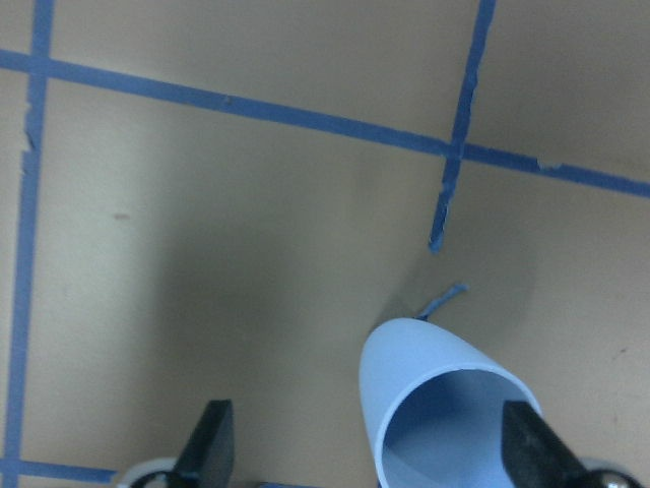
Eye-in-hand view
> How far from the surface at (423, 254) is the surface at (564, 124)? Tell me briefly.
Somewhere around 13.2 cm.
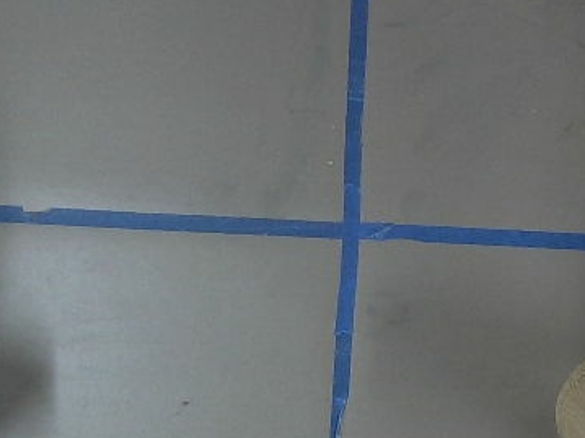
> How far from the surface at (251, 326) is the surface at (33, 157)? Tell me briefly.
Somewhere around 15.8 cm.
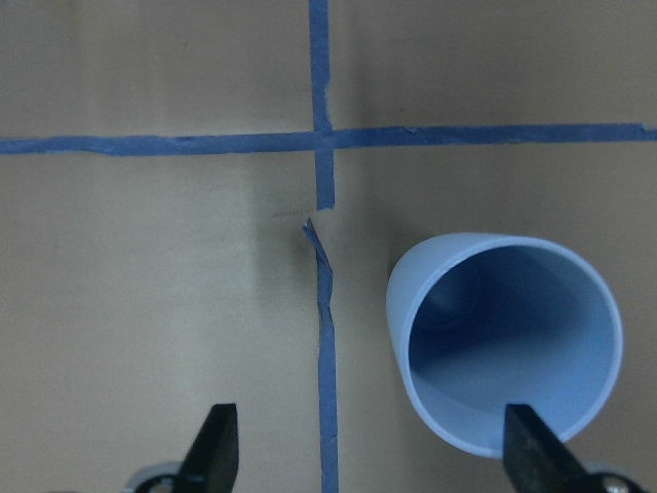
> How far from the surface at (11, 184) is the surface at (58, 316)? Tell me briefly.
Somewhere around 7.2 cm.
